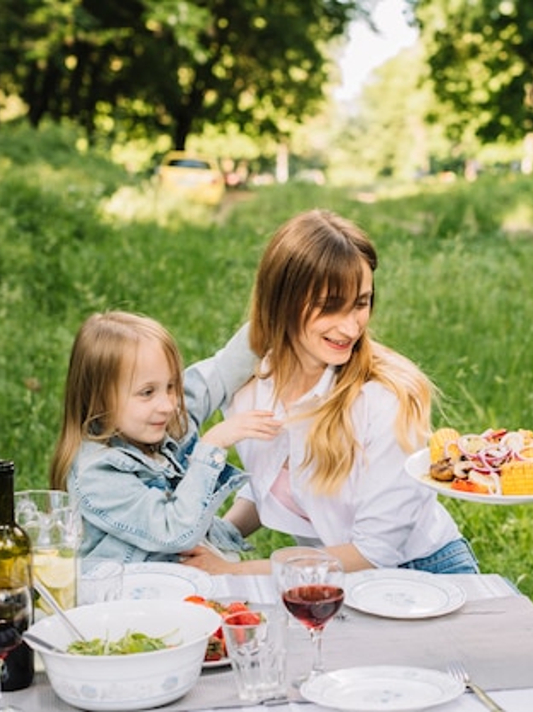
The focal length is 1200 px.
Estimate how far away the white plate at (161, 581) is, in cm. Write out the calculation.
Endpoints: (122, 580), (212, 581)
Real span ≈ 19.4 cm
Apparent span = √((212 − 122)² + (581 − 580)²) = 90 px
Depth = focal length × real span ÷ apparent span = 1200 × 19.4 ÷ 90 = 258.7 cm
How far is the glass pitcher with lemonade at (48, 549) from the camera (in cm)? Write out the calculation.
Endpoints: (39, 489), (73, 607)
Real span ≈ 23.1 cm
Apparent span = √((73 − 39)² + (607 − 489)²) = 123 px
Depth = focal length × real span ÷ apparent span = 1200 × 23.1 ÷ 123 = 225.4 cm
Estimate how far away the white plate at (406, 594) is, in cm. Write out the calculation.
Endpoints: (344, 594), (466, 594)
Real span ≈ 25.7 cm
Apparent span = 466 − 344 = 122 px
Depth = focal length × real span ÷ apparent span = 1200 × 25.7 ÷ 122 = 252.8 cm
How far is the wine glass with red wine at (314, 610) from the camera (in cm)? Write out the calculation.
Endpoints: (284, 557), (322, 672)
Real span ≈ 21.1 cm
Apparent span = √((322 − 284)² + (672 − 557)²) = 121 px
Depth = focal length × real span ÷ apparent span = 1200 × 21.1 ÷ 121 = 209.3 cm
